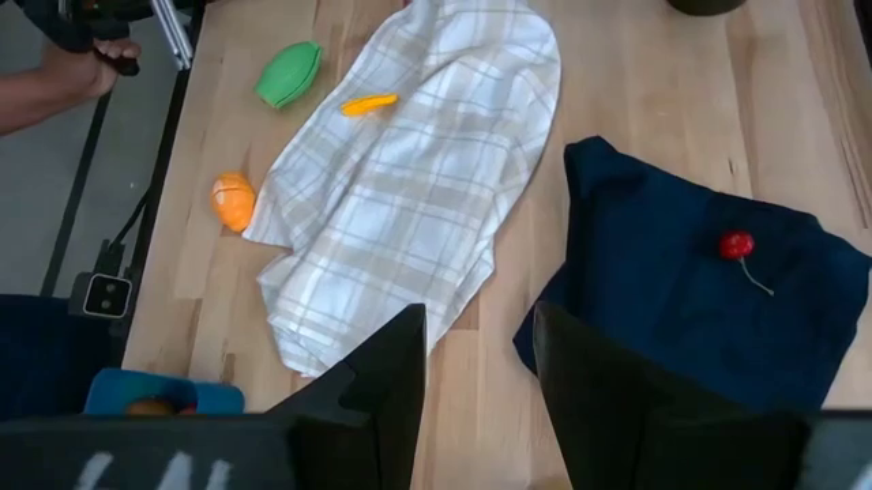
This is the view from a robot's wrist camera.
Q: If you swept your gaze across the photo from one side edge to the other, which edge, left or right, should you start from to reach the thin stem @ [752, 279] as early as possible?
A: right
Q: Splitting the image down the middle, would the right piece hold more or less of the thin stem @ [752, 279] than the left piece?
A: more
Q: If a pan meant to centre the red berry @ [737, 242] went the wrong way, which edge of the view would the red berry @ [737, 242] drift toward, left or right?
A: right
